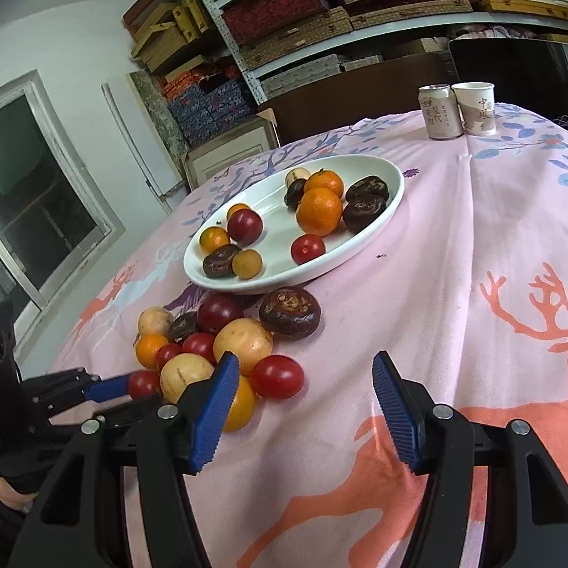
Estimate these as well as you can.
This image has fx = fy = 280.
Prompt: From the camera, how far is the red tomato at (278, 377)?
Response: 0.160m

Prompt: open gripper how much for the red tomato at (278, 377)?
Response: 0.033m

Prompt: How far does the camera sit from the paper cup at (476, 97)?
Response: 0.293m

